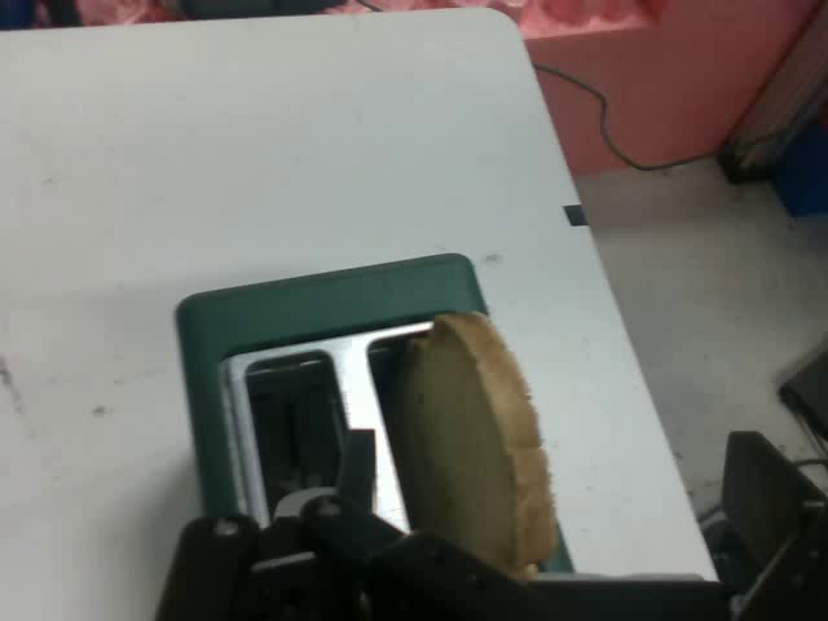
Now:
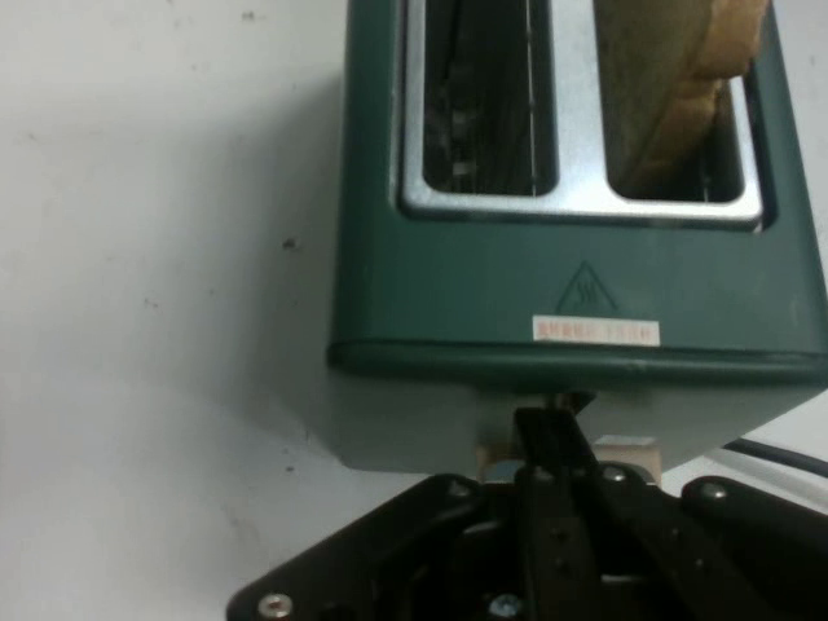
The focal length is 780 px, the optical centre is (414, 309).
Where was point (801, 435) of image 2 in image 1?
out of view
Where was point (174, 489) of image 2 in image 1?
out of view
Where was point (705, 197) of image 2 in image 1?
out of view
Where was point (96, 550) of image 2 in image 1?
out of view
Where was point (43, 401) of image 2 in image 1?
out of view
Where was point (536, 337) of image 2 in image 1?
out of view
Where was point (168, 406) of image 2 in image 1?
out of view
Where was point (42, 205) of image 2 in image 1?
out of view
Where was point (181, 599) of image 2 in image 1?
out of view
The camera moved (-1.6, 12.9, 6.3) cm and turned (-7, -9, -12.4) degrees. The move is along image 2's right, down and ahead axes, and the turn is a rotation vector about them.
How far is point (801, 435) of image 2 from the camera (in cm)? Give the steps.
Same point in image 1: out of view, so can't triangulate
Estimated depth ≈ 35.4 cm
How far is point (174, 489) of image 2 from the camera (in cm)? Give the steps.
Same point in image 1: out of view, so can't triangulate
Estimated depth ≈ 32.9 cm
